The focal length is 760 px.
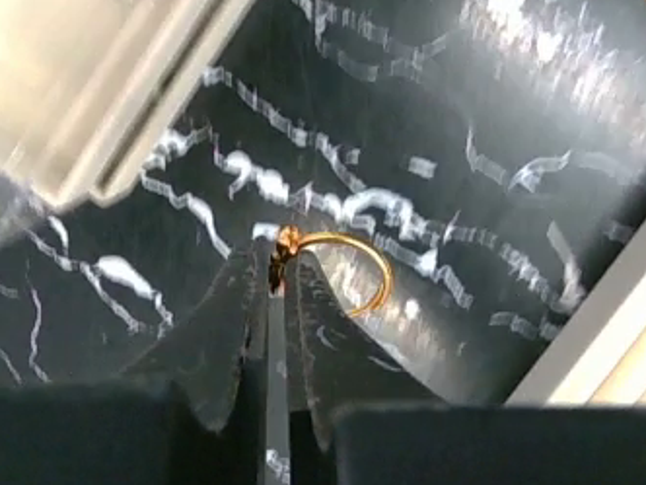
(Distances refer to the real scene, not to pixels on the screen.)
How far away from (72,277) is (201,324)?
0.245 m

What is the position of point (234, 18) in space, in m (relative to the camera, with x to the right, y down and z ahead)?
(-0.034, -0.085, 0.281)

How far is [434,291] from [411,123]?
0.070 m

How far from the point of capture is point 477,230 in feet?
1.021

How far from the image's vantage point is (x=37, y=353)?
336 millimetres

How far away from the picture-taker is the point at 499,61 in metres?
0.294

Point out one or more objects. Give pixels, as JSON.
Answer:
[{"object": "thin gold ring", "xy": [339, 267]}]

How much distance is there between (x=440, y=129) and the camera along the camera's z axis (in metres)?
0.302

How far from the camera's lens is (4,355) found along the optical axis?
1.107 ft

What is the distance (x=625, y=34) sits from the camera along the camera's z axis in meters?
0.289

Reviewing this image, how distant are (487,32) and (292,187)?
0.099m

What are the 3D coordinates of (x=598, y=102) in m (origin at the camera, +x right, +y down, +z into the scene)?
(0.108, -0.055, 0.296)

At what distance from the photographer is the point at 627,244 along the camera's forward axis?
310 millimetres

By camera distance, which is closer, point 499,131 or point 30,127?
point 30,127

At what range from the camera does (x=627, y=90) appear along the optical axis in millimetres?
294

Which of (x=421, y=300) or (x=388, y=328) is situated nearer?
(x=388, y=328)

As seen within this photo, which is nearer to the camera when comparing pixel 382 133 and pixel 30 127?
pixel 30 127
